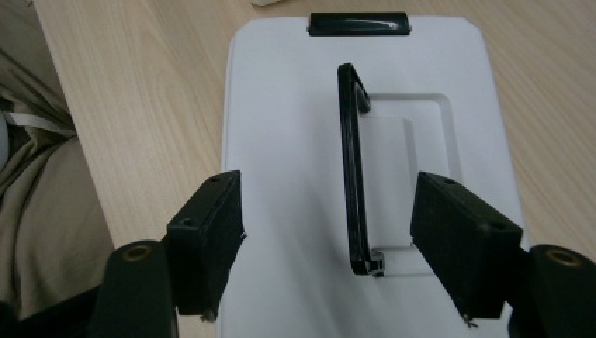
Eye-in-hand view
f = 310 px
**Question:** What is the distance between the camera and the spot at (284, 142)? Answer in centimeters. Roughly is fine. Digits only.
**Answer:** 19

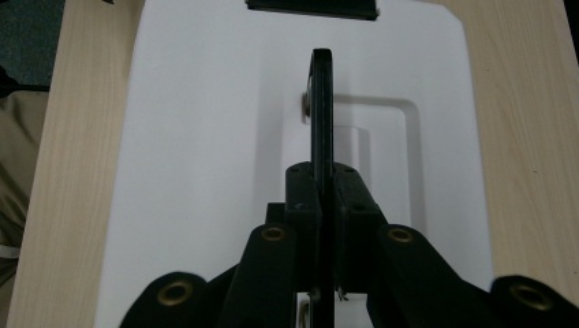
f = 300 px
**Question:** What is the distance between the camera and the handle seen at (321, 103)? Answer in centimeters. Roughly is fine. Digits only.
**Answer:** 10

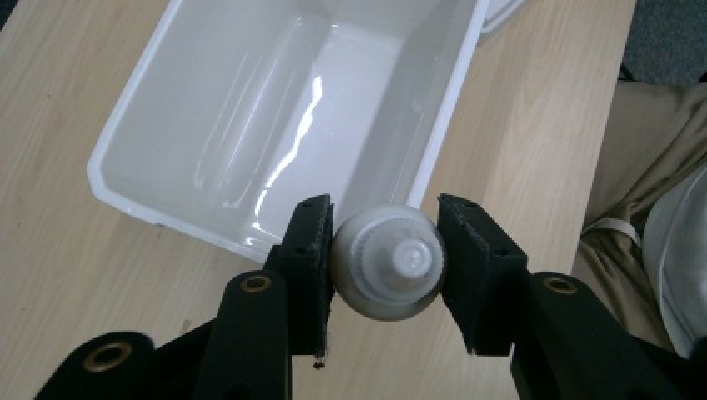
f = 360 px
**Question:** What is the distance between the camera and the small white bottle seen at (387, 260)? Answer in centimeters. Roughly is fine. Digits only.
**Answer:** 8

